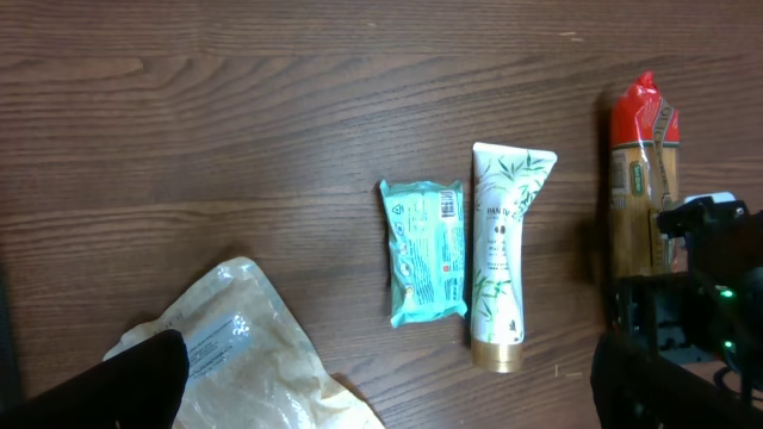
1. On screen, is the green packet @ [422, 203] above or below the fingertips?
above
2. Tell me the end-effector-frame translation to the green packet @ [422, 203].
right by 3.5 centimeters, down by 7.0 centimeters, forward by 24.5 centimeters
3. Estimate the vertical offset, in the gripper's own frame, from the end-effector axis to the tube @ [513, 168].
down by 4.7 centimeters
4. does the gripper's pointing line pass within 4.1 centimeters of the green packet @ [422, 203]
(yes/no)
no
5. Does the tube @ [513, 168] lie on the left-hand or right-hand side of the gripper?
right
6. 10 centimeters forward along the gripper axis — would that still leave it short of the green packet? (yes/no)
yes
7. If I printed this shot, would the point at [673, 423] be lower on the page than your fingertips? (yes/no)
yes
